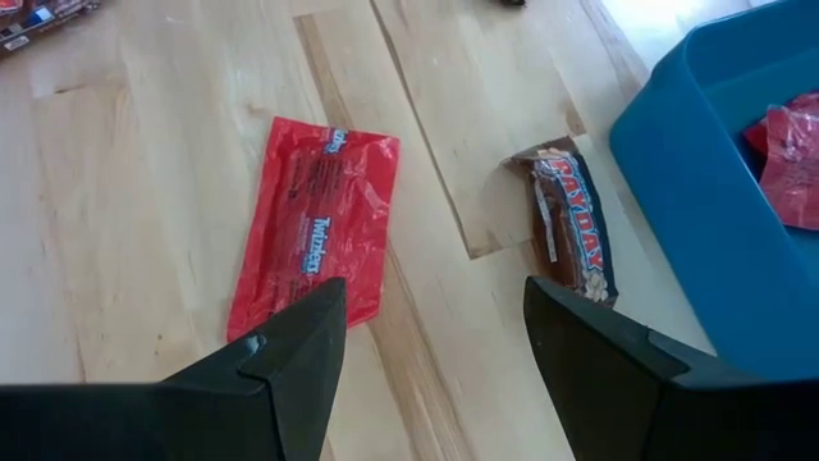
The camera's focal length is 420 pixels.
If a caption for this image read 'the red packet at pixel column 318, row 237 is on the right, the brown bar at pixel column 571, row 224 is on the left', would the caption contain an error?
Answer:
yes
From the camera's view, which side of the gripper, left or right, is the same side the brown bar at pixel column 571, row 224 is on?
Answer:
right
